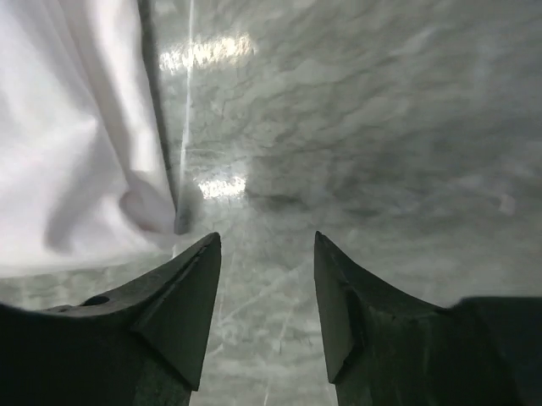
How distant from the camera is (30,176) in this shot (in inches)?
5.70

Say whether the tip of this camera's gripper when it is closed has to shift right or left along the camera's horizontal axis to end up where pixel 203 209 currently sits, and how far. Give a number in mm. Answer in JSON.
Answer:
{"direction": "left", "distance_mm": 34}

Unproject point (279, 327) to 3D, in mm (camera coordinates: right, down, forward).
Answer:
(1, 78, 204)

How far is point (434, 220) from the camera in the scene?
6.36 inches

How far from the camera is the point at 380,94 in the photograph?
142 mm

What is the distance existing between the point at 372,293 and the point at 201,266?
58 millimetres

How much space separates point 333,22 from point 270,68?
3.1 cm

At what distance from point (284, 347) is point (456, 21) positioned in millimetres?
193

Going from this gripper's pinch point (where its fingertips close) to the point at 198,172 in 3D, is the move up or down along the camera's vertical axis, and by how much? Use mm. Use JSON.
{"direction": "up", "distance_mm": 33}

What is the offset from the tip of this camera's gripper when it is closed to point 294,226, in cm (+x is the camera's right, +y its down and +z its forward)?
(1.4, -0.5, 2.5)

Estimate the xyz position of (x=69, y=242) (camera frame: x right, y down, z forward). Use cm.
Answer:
(-9.4, 1.9, 14.9)

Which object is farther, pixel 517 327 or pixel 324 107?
pixel 324 107

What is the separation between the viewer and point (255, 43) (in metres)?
0.142

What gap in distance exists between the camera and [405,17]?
0.426ft

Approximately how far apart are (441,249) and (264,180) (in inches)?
3.77

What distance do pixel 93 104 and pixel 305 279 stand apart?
5.35 inches

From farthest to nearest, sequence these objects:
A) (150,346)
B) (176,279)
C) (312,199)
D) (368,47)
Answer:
(312,199), (368,47), (176,279), (150,346)

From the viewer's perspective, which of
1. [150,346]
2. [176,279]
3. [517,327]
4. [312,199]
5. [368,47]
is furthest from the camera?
[312,199]

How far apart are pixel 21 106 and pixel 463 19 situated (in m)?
0.180

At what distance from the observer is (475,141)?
0.144m

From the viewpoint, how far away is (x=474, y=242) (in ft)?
0.534

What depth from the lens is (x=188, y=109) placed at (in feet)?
0.519

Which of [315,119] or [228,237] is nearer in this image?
[315,119]

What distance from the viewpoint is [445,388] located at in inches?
1.55

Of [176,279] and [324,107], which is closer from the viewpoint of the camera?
[176,279]

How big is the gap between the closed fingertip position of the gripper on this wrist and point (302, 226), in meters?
0.031

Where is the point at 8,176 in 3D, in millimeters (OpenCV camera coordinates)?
(-118, -11, 144)
